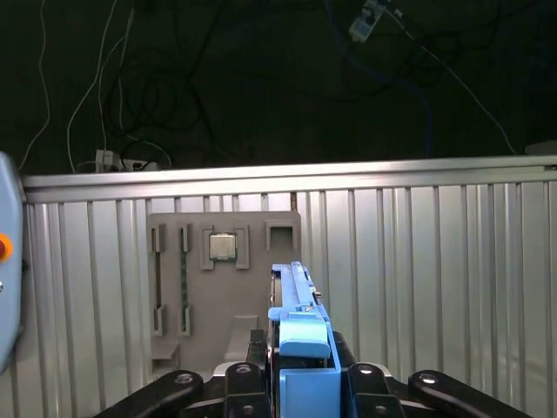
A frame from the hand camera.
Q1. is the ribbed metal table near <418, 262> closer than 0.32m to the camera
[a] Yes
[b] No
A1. [b]

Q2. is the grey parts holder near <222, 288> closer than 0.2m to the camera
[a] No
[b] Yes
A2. [a]

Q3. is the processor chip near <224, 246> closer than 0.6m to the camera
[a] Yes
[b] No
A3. [a]

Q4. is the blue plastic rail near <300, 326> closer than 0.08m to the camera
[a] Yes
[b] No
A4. [b]

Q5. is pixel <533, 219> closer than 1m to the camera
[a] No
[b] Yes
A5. [b]

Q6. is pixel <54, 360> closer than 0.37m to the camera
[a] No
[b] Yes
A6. [a]

